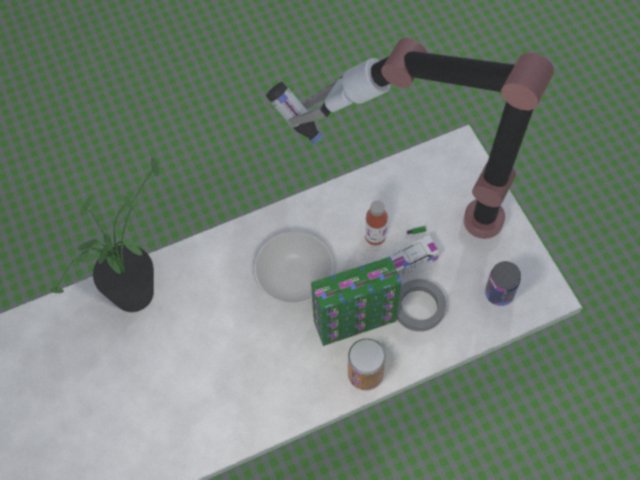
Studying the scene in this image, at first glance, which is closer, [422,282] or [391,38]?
[422,282]

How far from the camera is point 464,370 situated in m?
2.836

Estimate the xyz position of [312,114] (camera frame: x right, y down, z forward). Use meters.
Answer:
(-0.016, -0.265, 2.096)

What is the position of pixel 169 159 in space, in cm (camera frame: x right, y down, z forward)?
(-48.0, -25.7, 316.6)

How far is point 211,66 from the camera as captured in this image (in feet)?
10.904

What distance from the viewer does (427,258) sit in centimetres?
210.7

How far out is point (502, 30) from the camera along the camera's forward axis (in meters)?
3.368

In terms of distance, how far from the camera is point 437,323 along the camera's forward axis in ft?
6.776

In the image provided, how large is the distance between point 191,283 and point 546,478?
3.916ft

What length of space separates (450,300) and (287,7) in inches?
65.70

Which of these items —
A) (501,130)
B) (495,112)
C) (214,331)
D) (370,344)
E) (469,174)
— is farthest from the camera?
(495,112)

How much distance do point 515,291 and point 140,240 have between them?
1.385 m

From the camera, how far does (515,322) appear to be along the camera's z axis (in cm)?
207.5

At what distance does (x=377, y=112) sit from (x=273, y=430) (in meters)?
1.507

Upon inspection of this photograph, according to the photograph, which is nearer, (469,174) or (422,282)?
(422,282)

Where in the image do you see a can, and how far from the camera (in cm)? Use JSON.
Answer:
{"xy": [366, 364], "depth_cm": 192.4}

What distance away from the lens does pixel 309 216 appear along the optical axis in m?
2.195

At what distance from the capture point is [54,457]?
196.6cm
